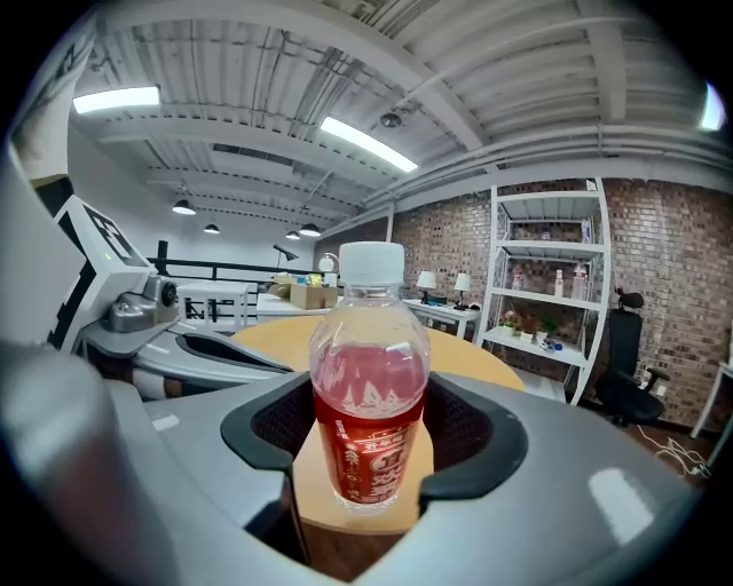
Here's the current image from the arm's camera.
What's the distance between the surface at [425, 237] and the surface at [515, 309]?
The distance is about 5.7 ft.

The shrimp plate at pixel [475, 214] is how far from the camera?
I don't see a shrimp plate.

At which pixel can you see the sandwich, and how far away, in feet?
No sandwich in view, so I can't say.

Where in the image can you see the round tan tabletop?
[474, 357]

